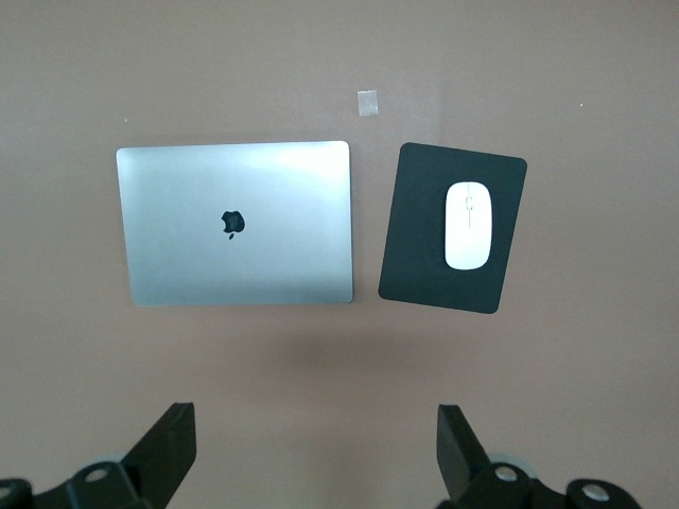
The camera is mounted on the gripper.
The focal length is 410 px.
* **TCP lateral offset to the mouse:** right 16.5 centimetres
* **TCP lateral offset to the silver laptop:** left 13.8 centimetres
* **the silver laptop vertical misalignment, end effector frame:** up 7.6 centimetres
